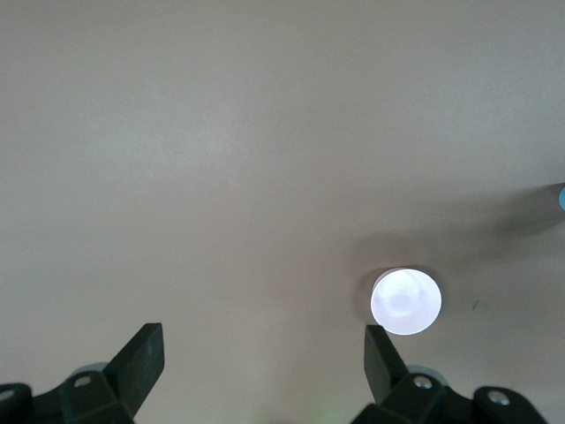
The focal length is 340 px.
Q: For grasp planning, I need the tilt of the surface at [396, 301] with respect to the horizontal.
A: 2°.
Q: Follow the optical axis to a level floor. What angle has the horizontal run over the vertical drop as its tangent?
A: 10°.
